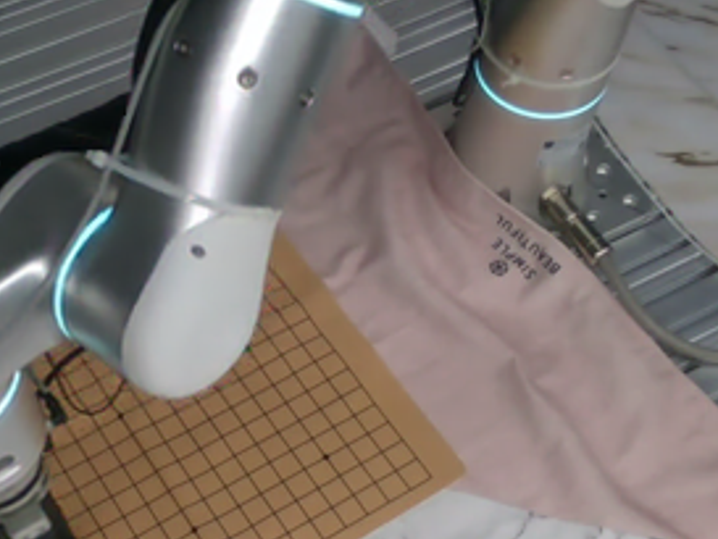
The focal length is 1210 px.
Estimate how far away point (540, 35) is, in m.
1.03
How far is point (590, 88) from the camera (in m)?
1.09
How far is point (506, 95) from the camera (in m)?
1.10
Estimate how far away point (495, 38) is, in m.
1.07
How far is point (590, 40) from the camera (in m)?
1.03
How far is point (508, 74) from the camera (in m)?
1.08
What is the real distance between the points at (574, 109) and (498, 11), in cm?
12.0
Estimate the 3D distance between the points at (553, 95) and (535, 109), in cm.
2.2
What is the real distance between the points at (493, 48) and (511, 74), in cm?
2.9
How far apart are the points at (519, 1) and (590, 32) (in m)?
0.07
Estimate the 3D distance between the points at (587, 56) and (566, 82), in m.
0.03
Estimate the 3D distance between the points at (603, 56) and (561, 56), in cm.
4.3
